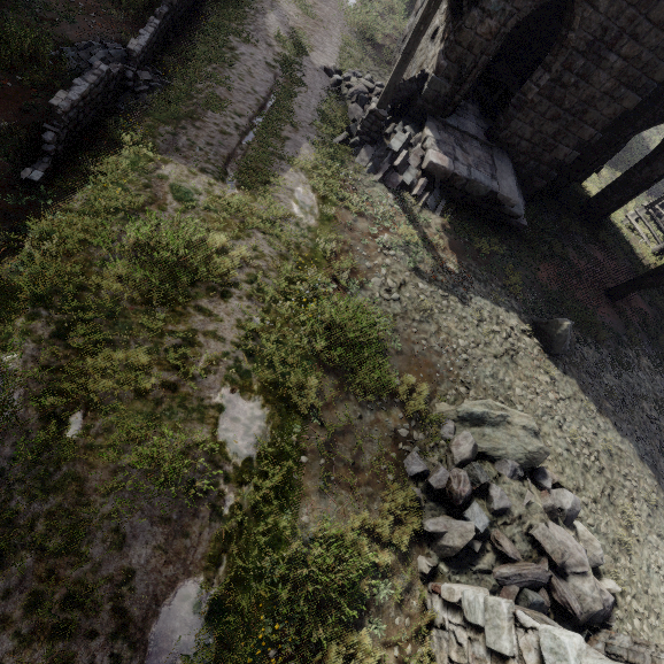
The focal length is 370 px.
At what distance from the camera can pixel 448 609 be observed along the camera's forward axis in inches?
199

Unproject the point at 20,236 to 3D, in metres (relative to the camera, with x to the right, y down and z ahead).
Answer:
(-4.91, -1.50, 5.99)

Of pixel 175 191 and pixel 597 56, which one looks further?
pixel 597 56

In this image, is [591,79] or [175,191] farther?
[591,79]

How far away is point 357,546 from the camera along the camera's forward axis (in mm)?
5392

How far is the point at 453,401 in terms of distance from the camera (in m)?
7.80

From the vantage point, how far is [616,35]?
9.86 m

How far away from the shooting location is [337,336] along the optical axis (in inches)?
279

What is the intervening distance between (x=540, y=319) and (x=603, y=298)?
5.10 meters

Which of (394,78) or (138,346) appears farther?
(394,78)

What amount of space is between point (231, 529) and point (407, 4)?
86.6 feet

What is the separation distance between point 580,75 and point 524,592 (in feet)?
43.8

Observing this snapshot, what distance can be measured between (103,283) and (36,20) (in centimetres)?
745

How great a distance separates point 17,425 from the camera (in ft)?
14.7

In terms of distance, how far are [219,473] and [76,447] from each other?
5.92 ft

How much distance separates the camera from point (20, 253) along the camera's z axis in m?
5.89

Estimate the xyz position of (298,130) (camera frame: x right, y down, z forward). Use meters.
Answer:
(-0.93, -5.59, 10.45)

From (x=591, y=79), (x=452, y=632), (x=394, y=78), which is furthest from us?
(x=591, y=79)

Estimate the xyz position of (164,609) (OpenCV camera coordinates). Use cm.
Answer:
(-194, 323, 423)

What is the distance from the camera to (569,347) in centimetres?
1080

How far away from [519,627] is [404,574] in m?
1.87

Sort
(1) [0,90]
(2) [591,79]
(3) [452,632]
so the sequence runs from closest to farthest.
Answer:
(3) [452,632] < (1) [0,90] < (2) [591,79]

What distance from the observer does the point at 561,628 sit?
3548 mm
